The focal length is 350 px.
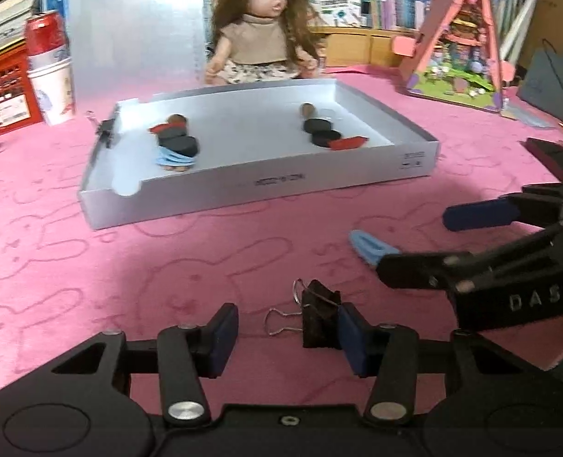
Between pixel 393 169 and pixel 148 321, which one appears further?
pixel 393 169

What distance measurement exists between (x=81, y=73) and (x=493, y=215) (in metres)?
0.574

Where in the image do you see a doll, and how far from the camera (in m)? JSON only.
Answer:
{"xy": [261, 29], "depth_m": 0.489}

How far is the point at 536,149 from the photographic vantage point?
36.5 centimetres

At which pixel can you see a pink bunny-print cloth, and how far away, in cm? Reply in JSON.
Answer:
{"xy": [60, 260], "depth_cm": 21.1}

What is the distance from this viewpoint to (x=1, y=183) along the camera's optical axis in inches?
11.92

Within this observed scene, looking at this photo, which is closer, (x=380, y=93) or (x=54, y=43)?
(x=54, y=43)

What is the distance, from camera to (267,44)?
504mm

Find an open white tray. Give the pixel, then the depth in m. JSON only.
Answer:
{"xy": [254, 184], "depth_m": 0.253}

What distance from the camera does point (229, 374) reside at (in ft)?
0.509

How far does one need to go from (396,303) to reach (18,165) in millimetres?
444

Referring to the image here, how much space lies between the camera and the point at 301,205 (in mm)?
263

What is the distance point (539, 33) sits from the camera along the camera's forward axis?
56.1 centimetres

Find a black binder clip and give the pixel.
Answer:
(321, 320)

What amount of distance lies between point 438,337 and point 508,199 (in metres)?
0.111

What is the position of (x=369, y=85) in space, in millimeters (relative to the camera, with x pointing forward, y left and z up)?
(567, -156, 258)

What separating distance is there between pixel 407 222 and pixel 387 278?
0.085 meters

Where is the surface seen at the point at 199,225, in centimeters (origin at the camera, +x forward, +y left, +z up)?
(24.3, 5.9, 0.2)

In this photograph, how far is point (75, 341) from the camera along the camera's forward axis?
162 millimetres

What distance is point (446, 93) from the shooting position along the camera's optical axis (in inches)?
19.88

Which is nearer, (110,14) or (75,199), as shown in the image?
(75,199)
